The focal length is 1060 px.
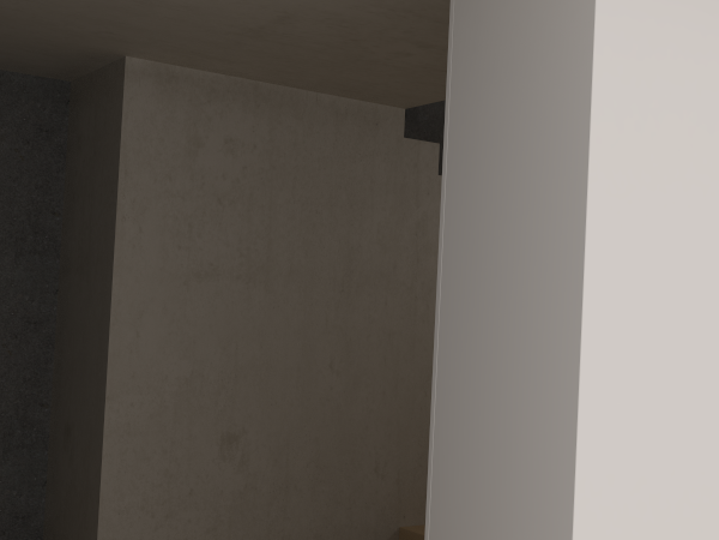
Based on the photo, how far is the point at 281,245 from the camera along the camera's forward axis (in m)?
5.50

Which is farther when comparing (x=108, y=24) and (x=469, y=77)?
(x=108, y=24)

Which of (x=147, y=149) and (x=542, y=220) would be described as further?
(x=147, y=149)

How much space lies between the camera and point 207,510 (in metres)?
5.27

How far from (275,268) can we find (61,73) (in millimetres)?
1474

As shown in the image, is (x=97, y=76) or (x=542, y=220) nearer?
(x=542, y=220)

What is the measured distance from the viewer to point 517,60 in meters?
2.83

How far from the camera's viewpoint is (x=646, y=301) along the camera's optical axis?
106 inches

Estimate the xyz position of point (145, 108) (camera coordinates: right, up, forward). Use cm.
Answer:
(-101, 76, 512)

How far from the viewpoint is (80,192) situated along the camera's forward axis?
5486 millimetres

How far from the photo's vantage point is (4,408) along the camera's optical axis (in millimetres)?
5546

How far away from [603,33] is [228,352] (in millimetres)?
3164

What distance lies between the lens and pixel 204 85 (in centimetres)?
528

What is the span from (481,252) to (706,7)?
90 cm

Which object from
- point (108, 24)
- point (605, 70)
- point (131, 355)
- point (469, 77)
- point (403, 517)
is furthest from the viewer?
point (403, 517)

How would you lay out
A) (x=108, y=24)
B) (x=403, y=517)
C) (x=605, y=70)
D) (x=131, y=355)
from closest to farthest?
(x=605, y=70)
(x=108, y=24)
(x=131, y=355)
(x=403, y=517)

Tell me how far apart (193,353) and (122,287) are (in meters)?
0.48

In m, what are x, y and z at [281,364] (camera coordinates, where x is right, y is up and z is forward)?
(-0.40, -0.48, 5.50)

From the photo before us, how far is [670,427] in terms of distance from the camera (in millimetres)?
2733

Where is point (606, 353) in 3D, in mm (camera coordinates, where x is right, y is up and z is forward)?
(616, -207, 2608)

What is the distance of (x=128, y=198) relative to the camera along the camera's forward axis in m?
5.07

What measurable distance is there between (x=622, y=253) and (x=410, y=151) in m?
3.38

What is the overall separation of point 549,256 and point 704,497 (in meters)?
0.80
